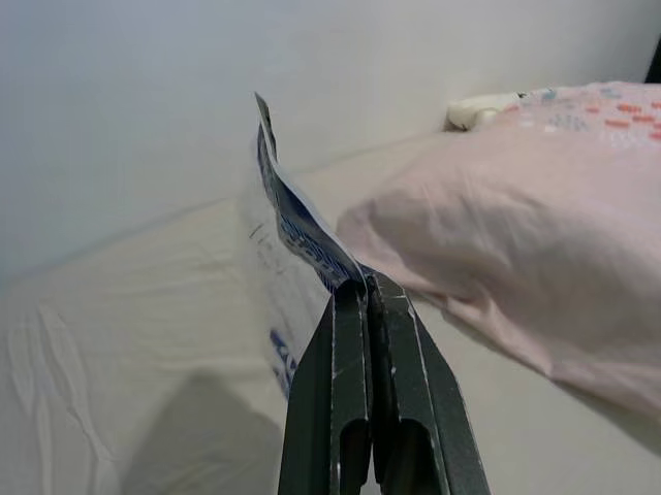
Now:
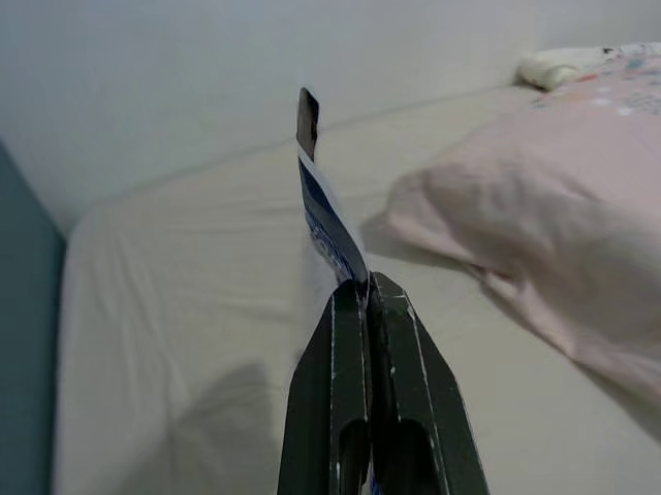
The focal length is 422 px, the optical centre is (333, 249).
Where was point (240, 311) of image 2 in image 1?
[181, 377]
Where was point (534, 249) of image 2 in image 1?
[491, 265]
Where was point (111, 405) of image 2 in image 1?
out of view
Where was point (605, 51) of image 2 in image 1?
[520, 95]
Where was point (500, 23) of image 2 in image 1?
[423, 74]
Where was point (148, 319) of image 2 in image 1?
[69, 400]
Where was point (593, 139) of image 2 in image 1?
[528, 154]
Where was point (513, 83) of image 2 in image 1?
[444, 129]
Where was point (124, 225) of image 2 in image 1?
[46, 298]
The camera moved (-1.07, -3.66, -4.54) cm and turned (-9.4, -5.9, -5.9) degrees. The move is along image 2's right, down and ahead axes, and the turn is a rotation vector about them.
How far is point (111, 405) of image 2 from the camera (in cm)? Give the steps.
In image 1: out of view, so can't triangulate
Depth ≈ 52.2 cm
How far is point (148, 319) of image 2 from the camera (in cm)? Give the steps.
In image 1: (69, 400)
Lens distortion: small
Corrected for the turn = (69, 400) rotated by (9.4, 5.9, 5.9) degrees = (125, 297)
Parallax in x = 125 − 148 = -23 px
Pixels from centre = 125 − 333 = -208 px
Depth = (focal length × move right − pixels from centre × move ahead) / parallax = (422 × (-1.07) − (-208) × (-4.54)) / (-23) = (-451.54 − 944.32) / (-23) = -1395.86 / (-23) = 60.7 cm
